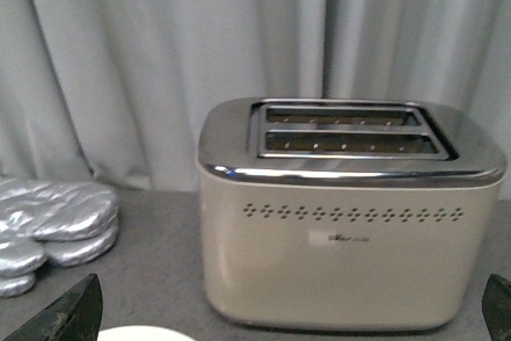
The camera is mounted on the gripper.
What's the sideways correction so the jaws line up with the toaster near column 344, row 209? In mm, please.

right 66

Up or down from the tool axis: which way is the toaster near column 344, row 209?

down

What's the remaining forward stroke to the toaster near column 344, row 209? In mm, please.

216

